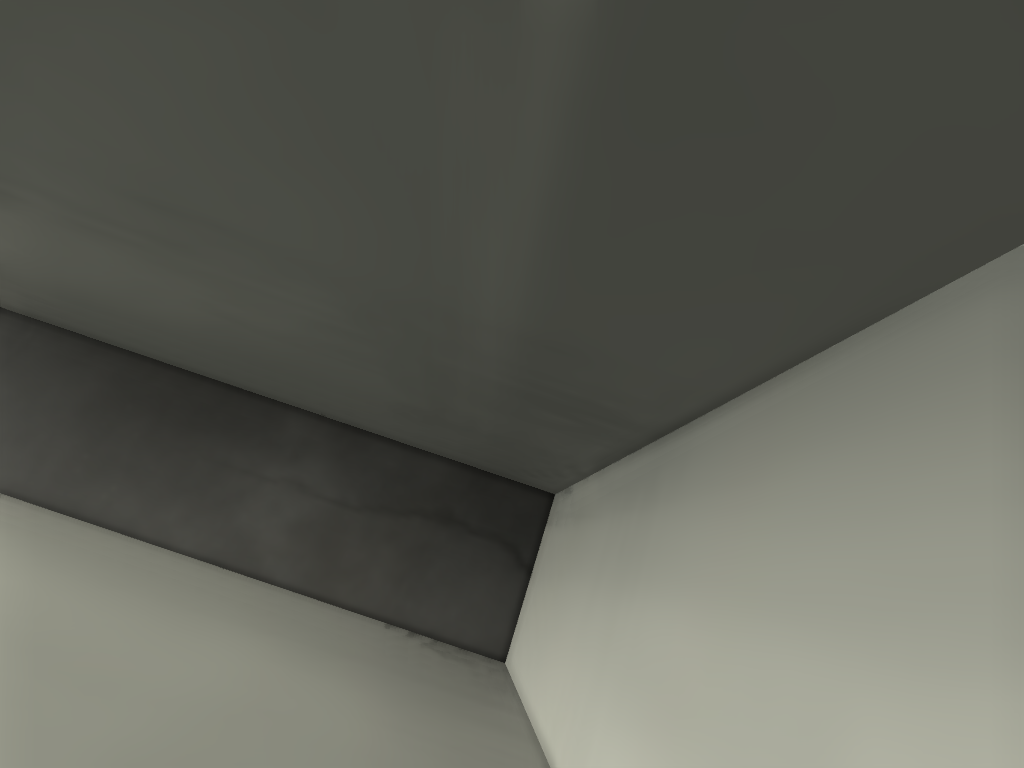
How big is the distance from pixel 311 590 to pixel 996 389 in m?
0.544

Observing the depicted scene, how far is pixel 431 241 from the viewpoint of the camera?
169mm

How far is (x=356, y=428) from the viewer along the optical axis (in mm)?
578

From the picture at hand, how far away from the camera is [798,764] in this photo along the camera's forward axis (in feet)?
0.374

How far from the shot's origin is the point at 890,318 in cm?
13.3

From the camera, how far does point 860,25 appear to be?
7.7 cm

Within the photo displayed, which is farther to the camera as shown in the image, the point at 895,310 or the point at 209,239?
the point at 209,239

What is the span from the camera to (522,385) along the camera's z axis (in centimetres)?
27.3

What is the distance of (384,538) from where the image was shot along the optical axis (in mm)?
553

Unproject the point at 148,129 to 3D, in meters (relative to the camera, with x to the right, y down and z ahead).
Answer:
(-0.099, -0.070, 0.161)

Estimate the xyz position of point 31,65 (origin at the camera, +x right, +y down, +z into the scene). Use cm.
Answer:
(-12.2, -8.1, 14.9)

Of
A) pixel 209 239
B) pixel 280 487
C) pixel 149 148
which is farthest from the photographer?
pixel 280 487

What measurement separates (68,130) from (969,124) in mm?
222

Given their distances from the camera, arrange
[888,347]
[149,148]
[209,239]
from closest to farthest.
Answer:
[888,347] < [149,148] < [209,239]

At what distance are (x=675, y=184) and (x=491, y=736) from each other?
28.8 cm

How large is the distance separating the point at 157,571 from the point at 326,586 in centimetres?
15.0

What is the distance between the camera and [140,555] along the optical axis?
46.3 centimetres

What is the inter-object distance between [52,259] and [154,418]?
267 millimetres

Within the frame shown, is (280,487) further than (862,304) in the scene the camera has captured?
Yes

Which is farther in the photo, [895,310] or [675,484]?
[675,484]

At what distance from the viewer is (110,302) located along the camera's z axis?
1.283 feet

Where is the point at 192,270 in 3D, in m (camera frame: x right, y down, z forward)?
(-0.146, -0.052, 0.268)

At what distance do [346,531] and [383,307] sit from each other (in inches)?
14.74
